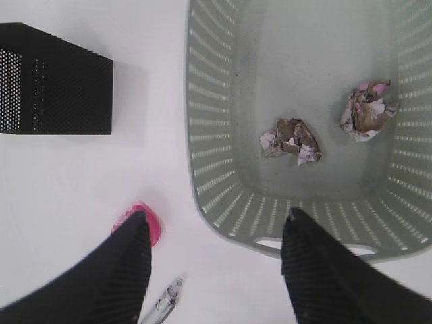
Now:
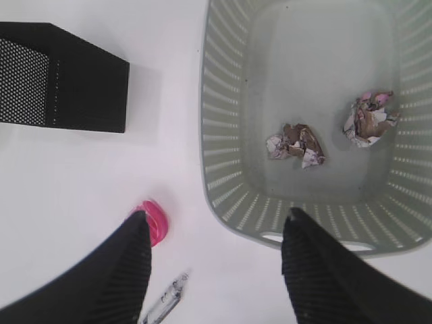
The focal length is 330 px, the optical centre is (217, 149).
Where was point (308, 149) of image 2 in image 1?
[303, 145]
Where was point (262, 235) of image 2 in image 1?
[257, 240]
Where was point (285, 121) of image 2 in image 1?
[278, 116]
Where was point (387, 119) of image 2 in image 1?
[386, 110]
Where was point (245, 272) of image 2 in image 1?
[242, 275]
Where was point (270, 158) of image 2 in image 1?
[264, 156]
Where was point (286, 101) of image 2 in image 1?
[279, 95]
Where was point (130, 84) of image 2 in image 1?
[115, 83]
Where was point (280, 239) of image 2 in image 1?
[277, 244]
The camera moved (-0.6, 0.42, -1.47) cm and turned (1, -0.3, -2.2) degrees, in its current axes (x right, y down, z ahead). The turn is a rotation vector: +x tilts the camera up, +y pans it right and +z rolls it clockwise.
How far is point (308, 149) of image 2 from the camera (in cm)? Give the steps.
Same point in image 1: (303, 145)
Lens distortion: small
With the camera's turn undone = (303, 145) rotated by (-1, 0.3, 2.2) degrees = (305, 154)
Shift in y = 154 - 149 = 5 px, too small to triangulate
Estimated depth: about 27.5 cm
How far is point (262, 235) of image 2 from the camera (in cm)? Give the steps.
Same point in image 1: (257, 240)
Lens distortion: small
With the camera's turn undone = (257, 240) rotated by (-1, 0.3, 2.2) degrees = (255, 248)
Shift in y = 248 - 235 = 13 px
Pixels from centre = 248 - 149 = 99 px
Depth = (focal length * move down - pixels from centre * move ahead) / shift = (330 * 0.42 - 99 * (-1.47)) / 13 = (138.6 - (-145.53)) / 13 = 284.13 / 13 = 21.9 cm
